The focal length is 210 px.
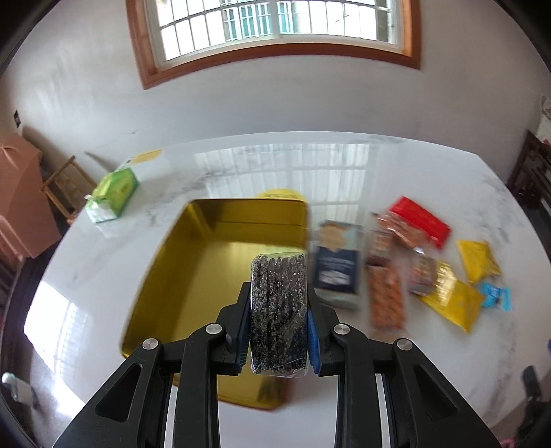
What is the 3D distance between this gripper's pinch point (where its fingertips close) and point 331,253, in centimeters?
13.6

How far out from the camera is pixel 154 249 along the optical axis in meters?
0.304

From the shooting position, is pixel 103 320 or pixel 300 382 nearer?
pixel 300 382

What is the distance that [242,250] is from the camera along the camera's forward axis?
28.9 centimetres

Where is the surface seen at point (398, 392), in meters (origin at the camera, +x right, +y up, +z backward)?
(0.041, -0.053, -0.046)

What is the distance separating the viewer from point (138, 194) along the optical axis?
425 millimetres

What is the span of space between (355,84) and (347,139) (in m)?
0.651

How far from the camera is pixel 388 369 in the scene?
6.0cm

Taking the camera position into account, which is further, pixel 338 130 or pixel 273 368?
pixel 338 130

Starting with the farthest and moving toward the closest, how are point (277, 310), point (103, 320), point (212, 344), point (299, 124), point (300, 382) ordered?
point (299, 124) → point (103, 320) → point (300, 382) → point (277, 310) → point (212, 344)

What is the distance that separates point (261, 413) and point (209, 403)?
164 mm

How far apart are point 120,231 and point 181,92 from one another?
3.086ft

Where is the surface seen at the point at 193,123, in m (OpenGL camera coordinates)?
(-0.465, 0.622, -1.017)

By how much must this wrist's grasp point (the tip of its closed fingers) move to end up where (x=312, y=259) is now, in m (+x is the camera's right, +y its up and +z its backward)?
(0.047, 0.001, -0.135)

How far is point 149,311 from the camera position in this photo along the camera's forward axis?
0.684 ft

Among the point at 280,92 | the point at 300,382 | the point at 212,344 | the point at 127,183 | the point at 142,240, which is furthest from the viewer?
the point at 280,92

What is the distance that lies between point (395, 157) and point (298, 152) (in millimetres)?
234

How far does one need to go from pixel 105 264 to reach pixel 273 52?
3.499ft

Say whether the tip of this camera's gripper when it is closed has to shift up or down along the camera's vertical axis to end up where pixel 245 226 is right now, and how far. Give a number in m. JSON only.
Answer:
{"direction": "up", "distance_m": 0.045}

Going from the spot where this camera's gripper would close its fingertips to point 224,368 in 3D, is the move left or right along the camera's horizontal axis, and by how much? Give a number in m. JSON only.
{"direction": "left", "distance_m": 0.019}

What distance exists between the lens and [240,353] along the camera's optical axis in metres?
0.071

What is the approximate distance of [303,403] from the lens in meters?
0.153

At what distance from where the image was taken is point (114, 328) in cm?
21.2

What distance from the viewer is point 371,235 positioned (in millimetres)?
254

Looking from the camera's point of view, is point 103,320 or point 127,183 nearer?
point 103,320

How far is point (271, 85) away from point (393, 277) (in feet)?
3.412

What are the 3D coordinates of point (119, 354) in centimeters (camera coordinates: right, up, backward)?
(-20.6, -16.0, -18.7)
